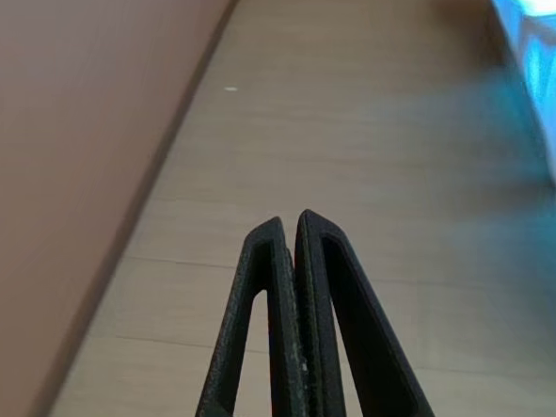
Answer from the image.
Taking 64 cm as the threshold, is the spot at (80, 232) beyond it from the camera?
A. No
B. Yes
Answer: B
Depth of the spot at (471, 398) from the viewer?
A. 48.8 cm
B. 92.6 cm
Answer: B
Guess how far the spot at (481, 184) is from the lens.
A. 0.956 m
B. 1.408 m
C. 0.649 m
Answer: B
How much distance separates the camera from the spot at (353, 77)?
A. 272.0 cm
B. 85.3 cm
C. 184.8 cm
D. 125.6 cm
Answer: C
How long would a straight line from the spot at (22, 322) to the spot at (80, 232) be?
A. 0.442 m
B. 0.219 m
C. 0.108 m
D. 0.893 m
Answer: B
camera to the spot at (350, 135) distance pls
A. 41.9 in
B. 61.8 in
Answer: B
